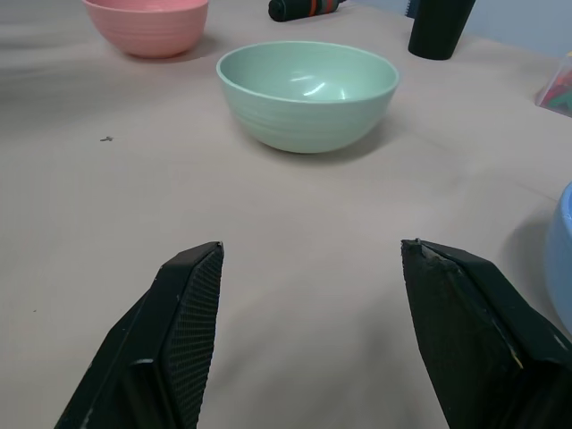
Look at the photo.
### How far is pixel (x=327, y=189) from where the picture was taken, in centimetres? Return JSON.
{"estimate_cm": 24.3}

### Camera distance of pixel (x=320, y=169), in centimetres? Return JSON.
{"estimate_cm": 26.0}

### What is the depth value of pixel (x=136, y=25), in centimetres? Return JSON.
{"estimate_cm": 34.1}

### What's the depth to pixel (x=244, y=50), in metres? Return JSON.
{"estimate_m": 0.272}

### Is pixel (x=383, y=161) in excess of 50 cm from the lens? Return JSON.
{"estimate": false}

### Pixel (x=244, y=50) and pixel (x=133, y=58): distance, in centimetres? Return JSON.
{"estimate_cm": 19.4}

